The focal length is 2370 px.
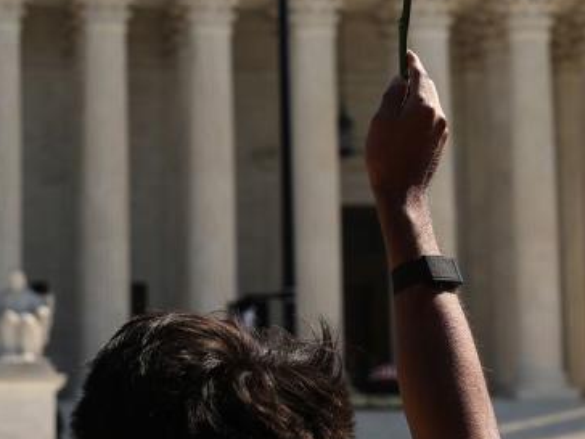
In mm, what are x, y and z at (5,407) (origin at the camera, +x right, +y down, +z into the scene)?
(-6801, 4453, 56319)

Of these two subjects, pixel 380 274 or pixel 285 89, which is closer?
pixel 285 89

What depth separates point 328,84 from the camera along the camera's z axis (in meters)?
63.2

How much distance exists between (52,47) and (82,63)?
238 inches

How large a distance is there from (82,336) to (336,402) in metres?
59.7

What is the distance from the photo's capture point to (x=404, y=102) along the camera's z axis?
416 cm

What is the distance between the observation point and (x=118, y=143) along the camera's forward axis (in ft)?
205

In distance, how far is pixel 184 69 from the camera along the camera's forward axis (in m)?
64.2

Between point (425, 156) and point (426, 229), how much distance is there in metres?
0.13

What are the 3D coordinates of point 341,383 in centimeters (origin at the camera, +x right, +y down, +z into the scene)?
(8, 27, 389)

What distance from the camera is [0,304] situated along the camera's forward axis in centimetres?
5725

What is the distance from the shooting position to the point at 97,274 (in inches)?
2441

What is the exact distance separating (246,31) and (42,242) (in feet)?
28.9

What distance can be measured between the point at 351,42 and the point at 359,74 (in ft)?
3.29

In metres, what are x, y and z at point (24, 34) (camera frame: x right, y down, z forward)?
(-7.78, -5.37, 68.66)

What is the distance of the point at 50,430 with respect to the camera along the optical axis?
2237 inches

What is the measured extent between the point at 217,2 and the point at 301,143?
175 inches

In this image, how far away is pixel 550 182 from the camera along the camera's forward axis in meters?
64.5

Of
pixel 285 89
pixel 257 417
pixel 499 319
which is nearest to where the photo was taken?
pixel 257 417

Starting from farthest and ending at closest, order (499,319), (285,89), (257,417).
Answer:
(499,319) → (285,89) → (257,417)

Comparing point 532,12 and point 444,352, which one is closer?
point 444,352

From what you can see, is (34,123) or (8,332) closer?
(8,332)

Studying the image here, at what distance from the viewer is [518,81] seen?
64.6 metres
